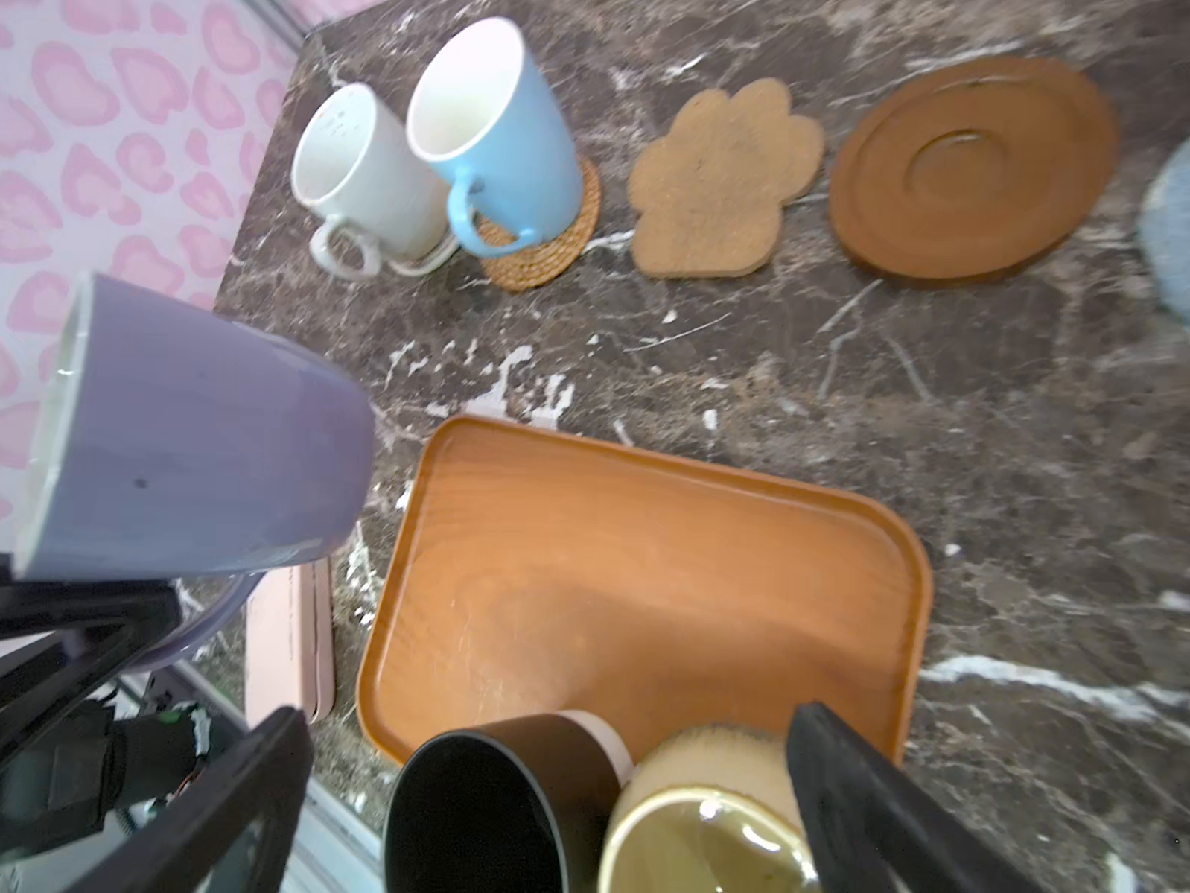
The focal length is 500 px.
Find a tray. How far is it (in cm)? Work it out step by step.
Position in the image: (666, 593)
Edges: (387, 580), (915, 680)
Size in the image = sqrt((915 - 387)^2 + (680 - 580)^2) = 537 px
Real size ≈ 31.3 cm
Distance from the camera = focal length * real size / size in the image = 500 * 31.3 / 537 = 29.1 cm
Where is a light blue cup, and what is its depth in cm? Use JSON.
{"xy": [487, 131], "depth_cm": 27.1}
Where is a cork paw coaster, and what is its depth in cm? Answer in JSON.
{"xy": [716, 177], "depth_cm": 31.1}
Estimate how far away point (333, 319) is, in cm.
49.3
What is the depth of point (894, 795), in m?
0.068
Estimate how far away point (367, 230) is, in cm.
38.4
